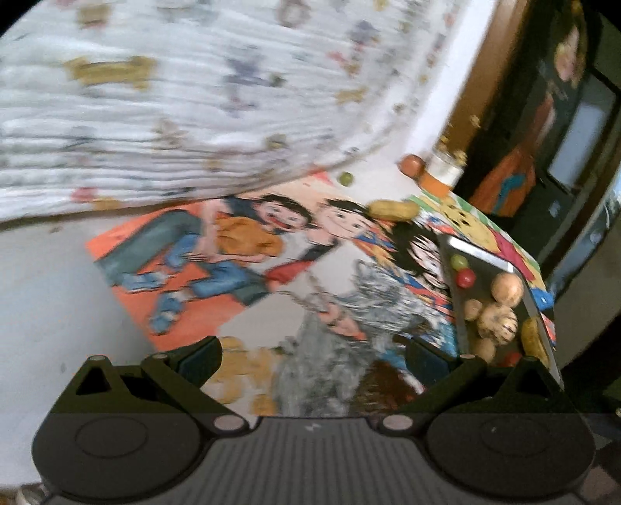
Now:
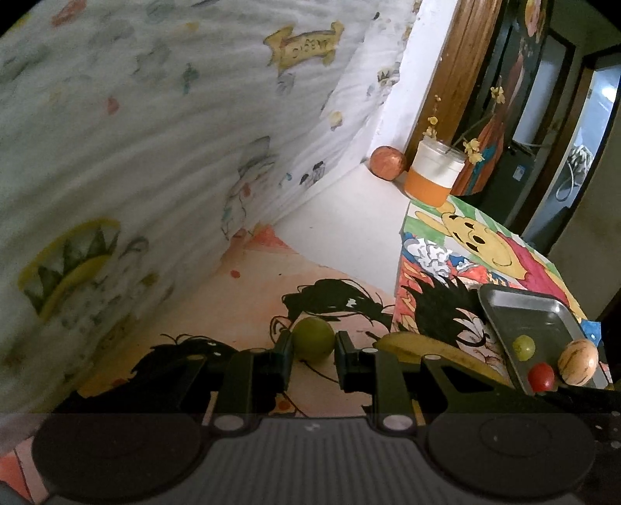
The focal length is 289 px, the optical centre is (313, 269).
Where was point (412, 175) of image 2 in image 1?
[426, 174]
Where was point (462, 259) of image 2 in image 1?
[439, 220]
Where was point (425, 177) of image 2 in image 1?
[433, 176]
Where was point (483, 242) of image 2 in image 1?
[468, 224]
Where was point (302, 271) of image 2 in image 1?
[338, 194]
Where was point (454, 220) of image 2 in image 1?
[450, 208]
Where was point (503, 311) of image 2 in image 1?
[456, 252]
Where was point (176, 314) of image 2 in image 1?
[281, 188]
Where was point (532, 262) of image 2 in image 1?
[512, 251]
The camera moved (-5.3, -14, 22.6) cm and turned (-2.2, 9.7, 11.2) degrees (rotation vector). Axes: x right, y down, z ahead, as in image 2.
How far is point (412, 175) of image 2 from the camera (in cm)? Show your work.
Match in image 1: (426, 174)
Lens distortion: too large to triangulate
Estimated depth ≈ 43.9 cm
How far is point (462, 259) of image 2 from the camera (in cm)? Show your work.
Match in image 1: (439, 220)
Lens distortion: too large to triangulate
Estimated depth ≈ 31.9 cm
